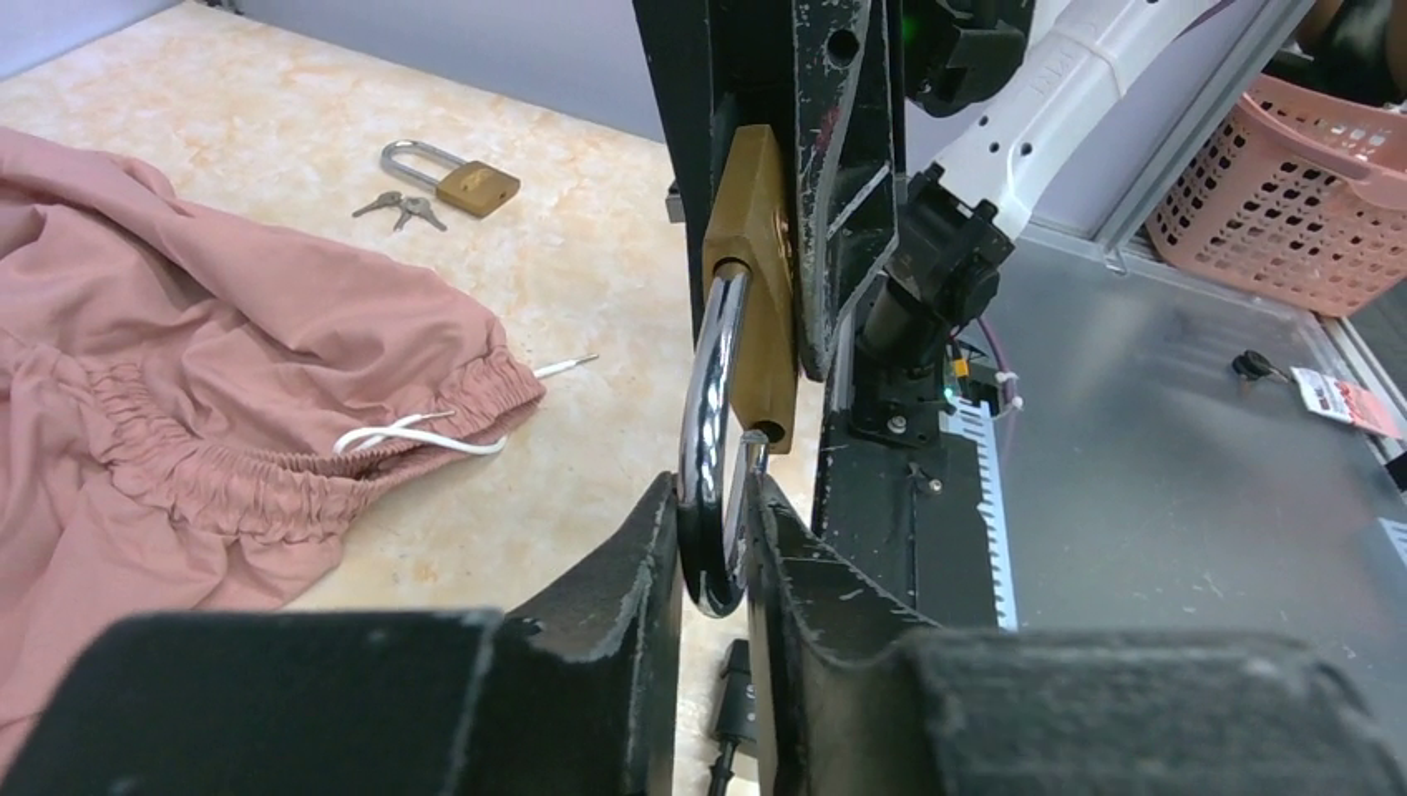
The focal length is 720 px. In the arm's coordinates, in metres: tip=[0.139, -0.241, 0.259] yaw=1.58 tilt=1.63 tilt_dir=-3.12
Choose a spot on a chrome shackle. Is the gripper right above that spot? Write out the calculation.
Chrome shackle: at (710, 398)
Spot straight below the gripper: (715, 491)
Error right in the picture ~ -0.006 m
Error up in the picture ~ -0.001 m
Picture right, in the arm's axes = (cos(yaw), sin(yaw)) = (cos(1.58), sin(1.58)) = (-0.009, 1.000)
Picture up, in the arm's axes = (-sin(yaw), cos(yaw)) = (-1.000, -0.009)
Move = error right * picture right + error up * picture up = -0.006 * (-0.009, 1.000) + (-0.001) * (-1.000, -0.009) = (0.001, -0.006) m
Target = tip + move = (0.139, -0.241) + (0.001, -0.006) = (0.140, -0.247) m
Distance to move = sqrt(0.001**2 + (-0.006)**2) = 0.006 m
Lined up (within 0.02 m)? 0.006 < 0.02, so yes
